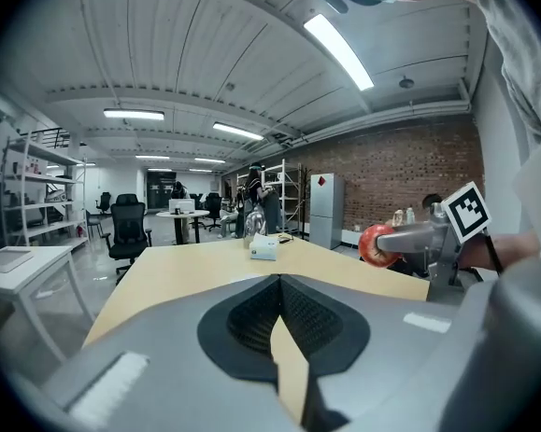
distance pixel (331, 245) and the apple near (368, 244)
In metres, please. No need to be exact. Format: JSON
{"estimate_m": 2.64}
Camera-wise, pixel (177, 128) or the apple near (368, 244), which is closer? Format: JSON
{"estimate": "apple near (368, 244)"}
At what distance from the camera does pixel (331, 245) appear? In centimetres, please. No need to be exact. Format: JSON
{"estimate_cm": 258}
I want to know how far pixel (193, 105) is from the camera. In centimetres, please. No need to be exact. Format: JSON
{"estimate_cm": 187}
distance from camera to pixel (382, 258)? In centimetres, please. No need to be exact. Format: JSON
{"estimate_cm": 19}
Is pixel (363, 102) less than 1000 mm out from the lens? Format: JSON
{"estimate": false}
